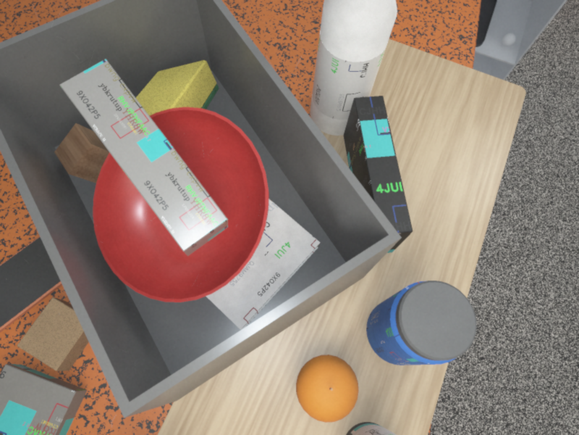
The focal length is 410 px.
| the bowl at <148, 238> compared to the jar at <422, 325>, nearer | jar |
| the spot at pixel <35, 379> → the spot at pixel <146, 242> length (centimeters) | 19 |
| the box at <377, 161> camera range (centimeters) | 47 |
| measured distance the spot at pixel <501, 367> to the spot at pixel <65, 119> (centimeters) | 142 |
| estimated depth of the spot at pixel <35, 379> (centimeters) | 44 |
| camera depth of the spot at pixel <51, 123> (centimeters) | 53 |
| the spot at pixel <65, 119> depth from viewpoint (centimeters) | 54 |
